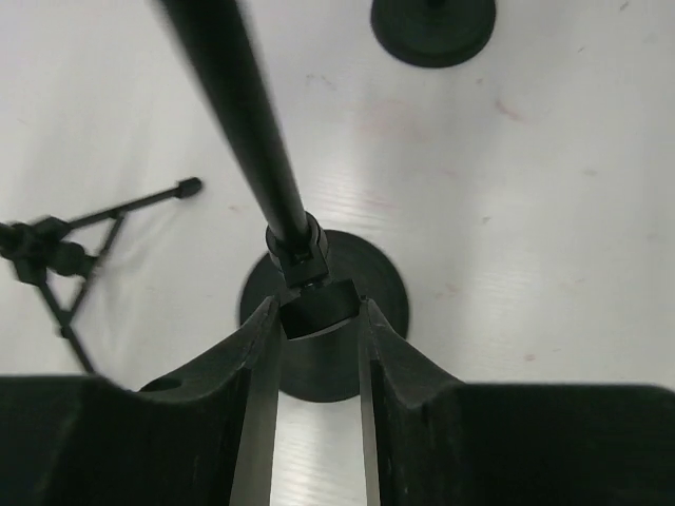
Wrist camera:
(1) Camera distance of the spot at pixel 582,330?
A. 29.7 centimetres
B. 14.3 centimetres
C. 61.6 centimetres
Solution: A
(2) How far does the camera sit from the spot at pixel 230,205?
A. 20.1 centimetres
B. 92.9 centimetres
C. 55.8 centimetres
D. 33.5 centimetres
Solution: D
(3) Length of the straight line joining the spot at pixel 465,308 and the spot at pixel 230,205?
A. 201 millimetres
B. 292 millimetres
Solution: A
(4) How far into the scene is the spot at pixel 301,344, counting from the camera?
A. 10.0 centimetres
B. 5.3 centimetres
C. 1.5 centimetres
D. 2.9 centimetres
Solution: A
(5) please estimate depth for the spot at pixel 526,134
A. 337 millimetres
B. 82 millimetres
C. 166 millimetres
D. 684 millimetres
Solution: A
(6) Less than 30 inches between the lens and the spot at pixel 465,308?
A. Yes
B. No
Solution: A
